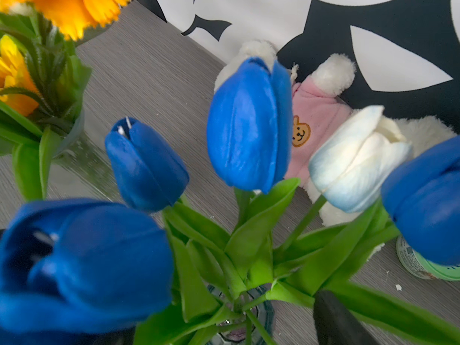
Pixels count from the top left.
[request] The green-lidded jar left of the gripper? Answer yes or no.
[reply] no
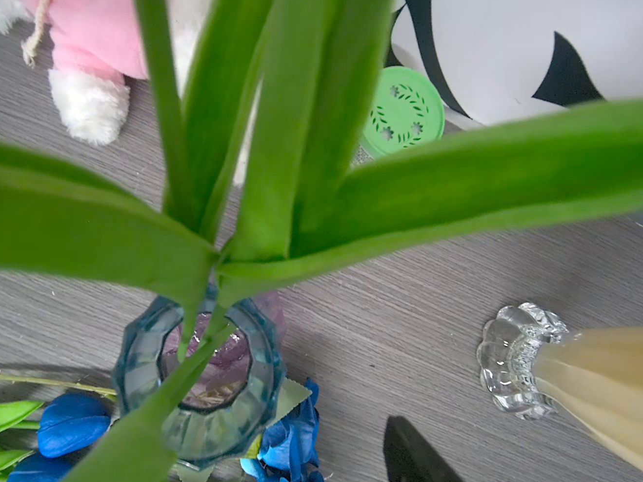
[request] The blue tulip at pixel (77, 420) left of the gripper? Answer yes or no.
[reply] yes
